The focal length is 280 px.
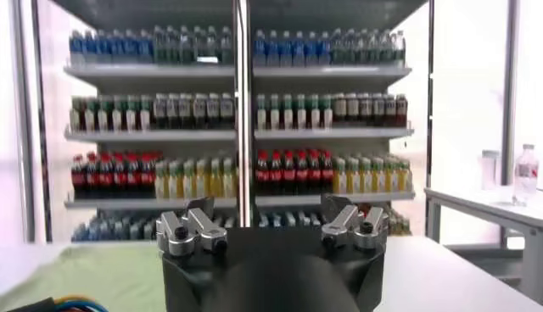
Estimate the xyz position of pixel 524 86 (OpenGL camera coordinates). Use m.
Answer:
(1.875, 0.545, -2.094)

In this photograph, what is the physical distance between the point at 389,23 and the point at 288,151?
89.4cm

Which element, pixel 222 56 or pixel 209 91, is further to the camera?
pixel 209 91

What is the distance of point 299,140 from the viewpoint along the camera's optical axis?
4.948 feet

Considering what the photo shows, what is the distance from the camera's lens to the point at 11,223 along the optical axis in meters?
2.18

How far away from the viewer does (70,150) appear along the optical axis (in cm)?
213.6

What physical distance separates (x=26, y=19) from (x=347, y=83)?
220.9cm

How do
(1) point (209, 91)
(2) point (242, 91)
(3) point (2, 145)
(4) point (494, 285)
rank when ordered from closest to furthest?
(4) point (494, 285), (2) point (242, 91), (1) point (209, 91), (3) point (2, 145)

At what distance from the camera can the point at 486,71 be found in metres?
2.09

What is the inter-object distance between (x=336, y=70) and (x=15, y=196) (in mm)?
2518

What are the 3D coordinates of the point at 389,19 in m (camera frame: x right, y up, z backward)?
(0.608, 0.743, -1.486)

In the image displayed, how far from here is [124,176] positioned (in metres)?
1.41

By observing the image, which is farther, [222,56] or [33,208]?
[33,208]

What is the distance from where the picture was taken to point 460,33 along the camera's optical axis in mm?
2002

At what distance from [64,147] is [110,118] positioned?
3.552 ft

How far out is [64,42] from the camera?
6.480 ft

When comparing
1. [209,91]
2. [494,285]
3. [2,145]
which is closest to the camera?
[494,285]

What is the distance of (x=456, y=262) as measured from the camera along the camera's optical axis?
41.8 cm

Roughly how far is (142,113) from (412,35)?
1.81 m

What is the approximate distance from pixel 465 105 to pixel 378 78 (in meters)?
1.09

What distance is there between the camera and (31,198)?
207.9cm

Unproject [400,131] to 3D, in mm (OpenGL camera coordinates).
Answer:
(663, 147, -1484)

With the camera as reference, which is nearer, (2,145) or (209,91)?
(209,91)
